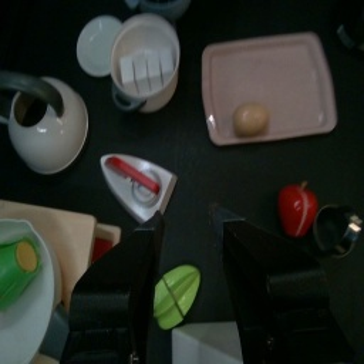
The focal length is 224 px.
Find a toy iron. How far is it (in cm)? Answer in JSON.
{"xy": [140, 182], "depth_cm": 32.4}
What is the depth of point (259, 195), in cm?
36.4
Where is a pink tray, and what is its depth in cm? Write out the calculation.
Location: (270, 83)
Opposite edges: (202, 98), (331, 79)
Span in pixels = sqrt((331 - 202)^2 + (98 - 79)^2) = 130 px
Physical span ≈ 23.9 cm
Distance = focal length * physical span / span in pixels = 224 * 23.9 / 130 = 41.2 cm
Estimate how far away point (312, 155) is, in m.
0.378
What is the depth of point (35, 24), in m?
0.454
